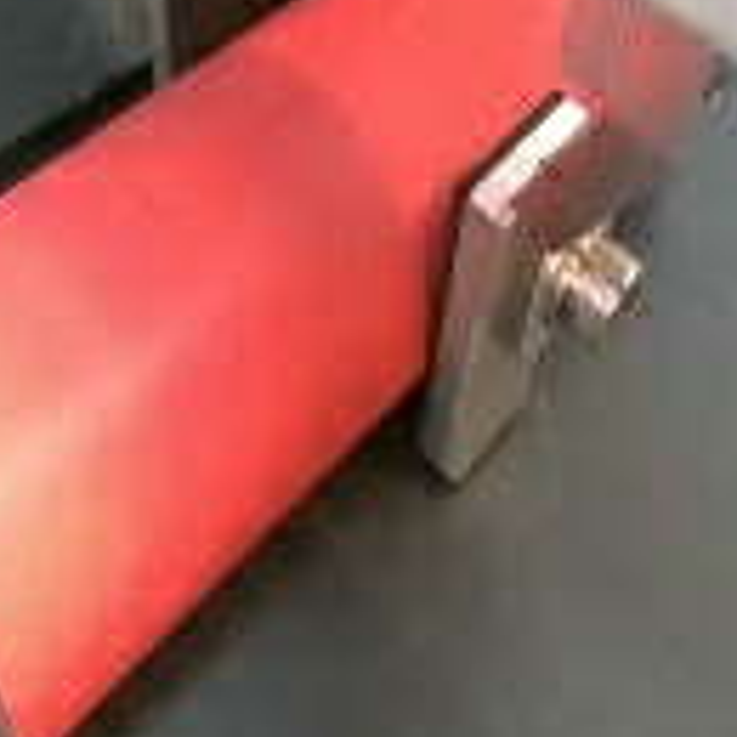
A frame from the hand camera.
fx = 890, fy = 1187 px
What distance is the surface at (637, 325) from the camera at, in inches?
Approx. 6.4 inches
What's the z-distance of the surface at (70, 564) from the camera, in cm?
Approx. 10.2 centimeters
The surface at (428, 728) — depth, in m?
Approx. 0.118 meters
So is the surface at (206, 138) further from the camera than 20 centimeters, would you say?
No
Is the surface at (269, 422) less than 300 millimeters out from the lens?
Yes
